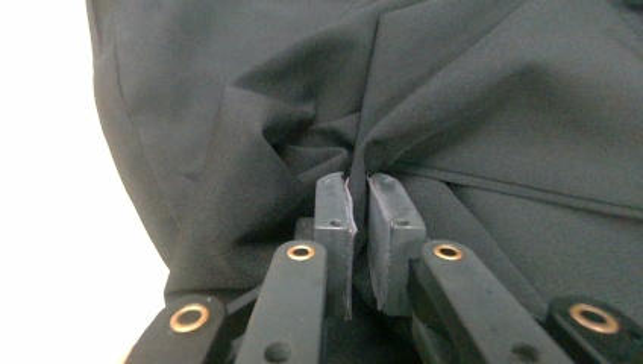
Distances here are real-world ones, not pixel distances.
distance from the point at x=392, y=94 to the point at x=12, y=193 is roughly 0.179m
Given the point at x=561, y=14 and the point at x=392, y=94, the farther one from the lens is the point at x=561, y=14.
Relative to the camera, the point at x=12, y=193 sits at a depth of 0.154m.
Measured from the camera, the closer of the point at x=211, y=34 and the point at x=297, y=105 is the point at x=297, y=105.
